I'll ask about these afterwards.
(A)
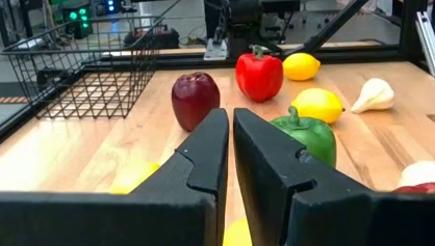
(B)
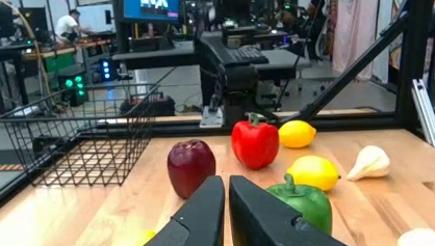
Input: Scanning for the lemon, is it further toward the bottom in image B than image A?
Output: Yes.
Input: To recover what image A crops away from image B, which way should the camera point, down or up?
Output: Up.
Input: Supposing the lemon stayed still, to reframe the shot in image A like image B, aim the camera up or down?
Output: Up.
